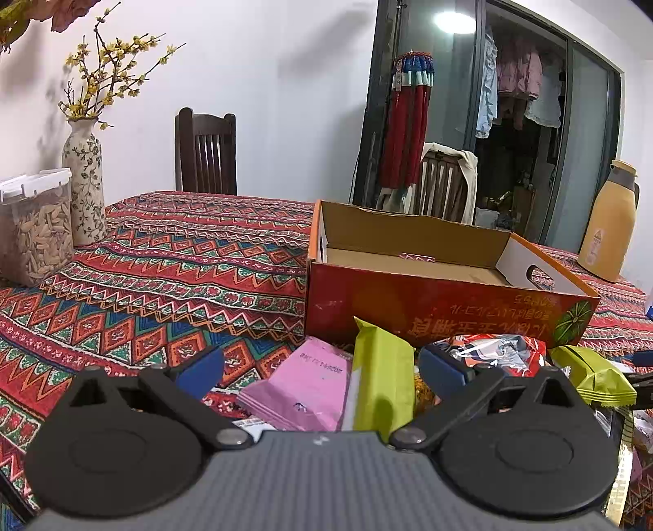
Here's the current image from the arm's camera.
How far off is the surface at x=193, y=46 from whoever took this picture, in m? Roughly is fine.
around 0.7 m
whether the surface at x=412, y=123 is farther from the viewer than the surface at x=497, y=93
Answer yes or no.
no
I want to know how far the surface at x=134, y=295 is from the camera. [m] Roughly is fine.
around 0.3 m
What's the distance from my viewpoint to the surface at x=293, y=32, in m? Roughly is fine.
around 1.5 m
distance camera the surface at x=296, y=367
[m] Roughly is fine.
around 0.2 m
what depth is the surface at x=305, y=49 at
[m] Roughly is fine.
around 1.5 m
